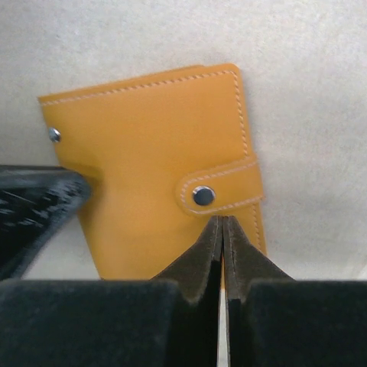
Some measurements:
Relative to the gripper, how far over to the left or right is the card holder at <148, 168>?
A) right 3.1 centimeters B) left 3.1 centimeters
B
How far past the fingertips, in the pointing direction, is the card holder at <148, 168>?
1.3 centimeters.
